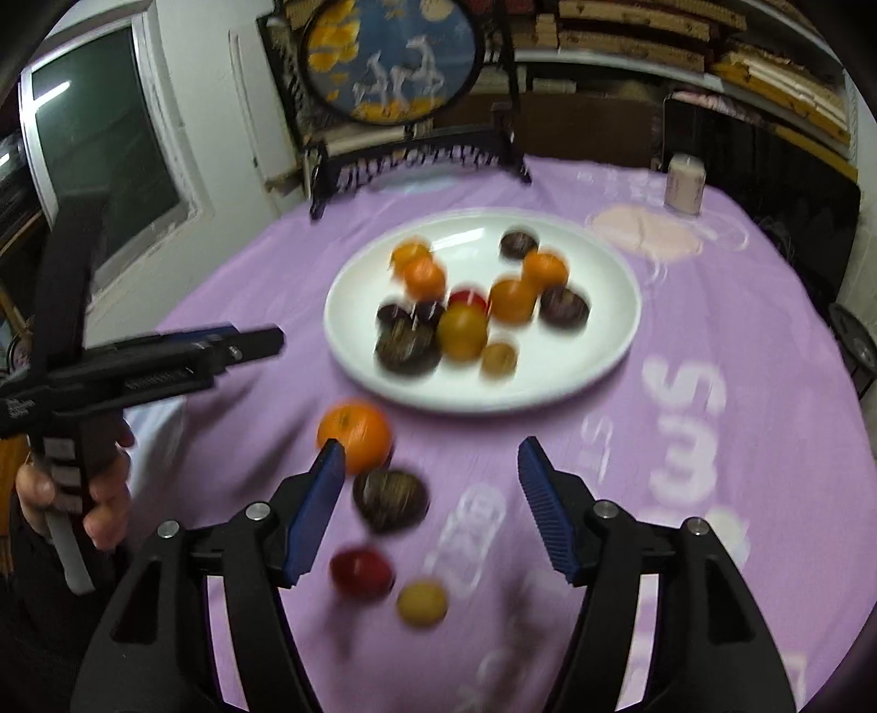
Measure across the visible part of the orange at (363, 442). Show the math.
True size: about 4.5 cm
Endpoints: (329, 411), (385, 462)
Size in the image = sqrt((385 - 329)^2 + (462 - 411)^2) = 76 px
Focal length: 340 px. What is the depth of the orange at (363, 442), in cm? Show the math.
Distance = focal length * true size / size in the image = 340 * 4.5 / 76 = 20.1 cm
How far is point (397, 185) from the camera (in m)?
0.583
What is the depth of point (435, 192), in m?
0.529
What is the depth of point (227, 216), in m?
1.151
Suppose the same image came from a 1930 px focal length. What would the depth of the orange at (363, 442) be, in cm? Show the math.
Distance = focal length * true size / size in the image = 1930 * 4.5 / 76 = 114.3 cm
